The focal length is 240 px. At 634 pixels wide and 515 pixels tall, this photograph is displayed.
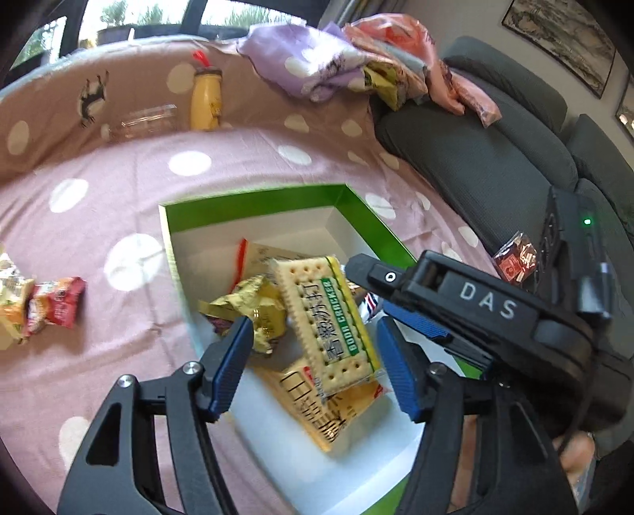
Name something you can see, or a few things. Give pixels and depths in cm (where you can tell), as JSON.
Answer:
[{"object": "crumpled yellow wrapper", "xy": [254, 313]}, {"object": "clear glass", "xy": [147, 121]}, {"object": "green-rimmed white box", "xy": [254, 206], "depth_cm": 22.4}, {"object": "orange snack pack", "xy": [329, 408], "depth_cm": 14.6}, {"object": "yellow bottle", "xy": [206, 99], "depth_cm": 36.8}, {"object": "grey sofa", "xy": [476, 159], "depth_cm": 55.8}]

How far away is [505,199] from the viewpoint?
52.0 centimetres

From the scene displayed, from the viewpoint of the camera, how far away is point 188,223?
0.189 metres

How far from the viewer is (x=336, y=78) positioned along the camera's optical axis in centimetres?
46.1

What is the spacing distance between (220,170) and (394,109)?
65.7cm

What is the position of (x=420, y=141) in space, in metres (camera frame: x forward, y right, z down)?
(0.635, 0.314, -0.361)

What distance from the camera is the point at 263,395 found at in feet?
0.542

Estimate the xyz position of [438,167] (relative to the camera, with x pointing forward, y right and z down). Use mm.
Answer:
(612, 353, -269)

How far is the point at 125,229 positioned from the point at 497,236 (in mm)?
780

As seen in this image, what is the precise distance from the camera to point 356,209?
0.270 meters

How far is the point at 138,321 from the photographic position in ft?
0.531

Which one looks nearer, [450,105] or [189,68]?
[189,68]

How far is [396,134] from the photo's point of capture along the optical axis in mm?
672

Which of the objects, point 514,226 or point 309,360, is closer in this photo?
point 309,360

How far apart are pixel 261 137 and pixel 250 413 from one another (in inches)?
18.15

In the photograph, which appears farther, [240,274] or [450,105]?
[450,105]

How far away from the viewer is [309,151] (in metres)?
0.470

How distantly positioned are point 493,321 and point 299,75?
545mm
